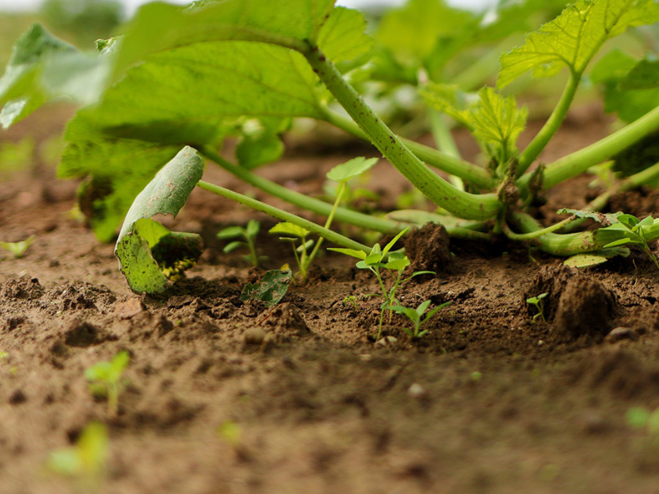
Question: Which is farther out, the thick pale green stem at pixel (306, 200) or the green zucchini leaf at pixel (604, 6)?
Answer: The thick pale green stem.

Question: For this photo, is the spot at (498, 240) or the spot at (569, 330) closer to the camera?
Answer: The spot at (569, 330).

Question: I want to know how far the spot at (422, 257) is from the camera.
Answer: 16 inches.

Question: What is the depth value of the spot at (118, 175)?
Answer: 18 inches.

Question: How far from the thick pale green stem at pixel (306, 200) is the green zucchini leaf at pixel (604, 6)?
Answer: 8 inches.

